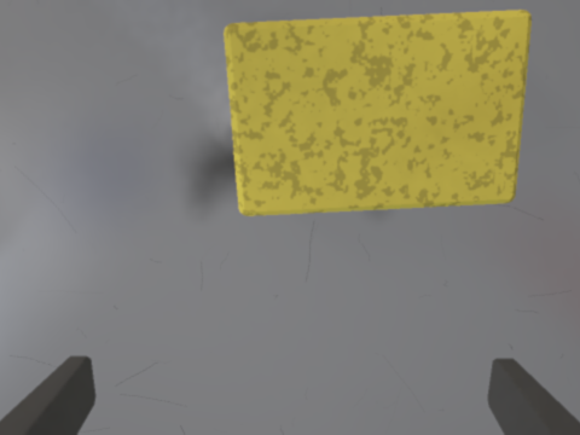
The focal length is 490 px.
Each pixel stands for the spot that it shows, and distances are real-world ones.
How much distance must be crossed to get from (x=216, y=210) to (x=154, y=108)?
0.146ft

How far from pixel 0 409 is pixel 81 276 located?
7.7 cm

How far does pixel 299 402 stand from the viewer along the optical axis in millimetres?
218

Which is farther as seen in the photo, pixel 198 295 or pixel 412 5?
pixel 198 295

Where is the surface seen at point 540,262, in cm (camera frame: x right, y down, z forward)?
(10.3, 1.9, 19.8)

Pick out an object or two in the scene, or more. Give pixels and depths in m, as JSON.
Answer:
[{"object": "sponge", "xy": [377, 111], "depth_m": 0.146}]

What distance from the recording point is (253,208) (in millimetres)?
154

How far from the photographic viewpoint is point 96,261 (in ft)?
0.648

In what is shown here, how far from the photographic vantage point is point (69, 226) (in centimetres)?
19.3

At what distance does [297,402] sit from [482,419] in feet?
0.280

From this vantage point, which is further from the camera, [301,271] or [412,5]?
[301,271]

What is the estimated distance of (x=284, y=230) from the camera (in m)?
0.194

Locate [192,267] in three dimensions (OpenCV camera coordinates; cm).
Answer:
(-3.9, 2.0, 19.8)

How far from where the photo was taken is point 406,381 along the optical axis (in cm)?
21.5

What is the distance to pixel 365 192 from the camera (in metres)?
0.153

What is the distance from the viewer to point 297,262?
19.8 centimetres

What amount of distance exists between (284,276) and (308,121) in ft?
0.248
